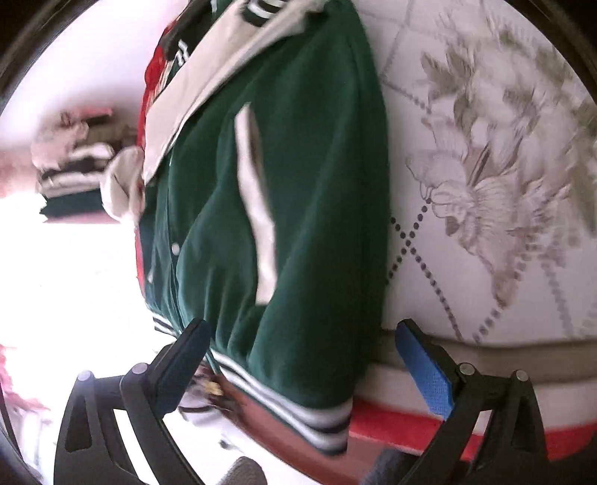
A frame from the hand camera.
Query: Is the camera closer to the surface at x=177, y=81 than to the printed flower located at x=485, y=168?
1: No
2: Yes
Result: 1
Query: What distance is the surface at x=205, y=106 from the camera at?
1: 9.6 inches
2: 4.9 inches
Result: 1
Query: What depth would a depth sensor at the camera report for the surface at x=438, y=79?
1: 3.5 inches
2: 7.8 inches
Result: 1
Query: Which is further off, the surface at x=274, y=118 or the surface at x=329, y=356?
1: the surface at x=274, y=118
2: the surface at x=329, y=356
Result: 1
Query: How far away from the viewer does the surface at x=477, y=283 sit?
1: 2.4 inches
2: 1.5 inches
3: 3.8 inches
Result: 3
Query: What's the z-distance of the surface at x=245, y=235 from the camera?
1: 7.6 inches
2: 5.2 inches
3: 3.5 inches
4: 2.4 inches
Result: 1
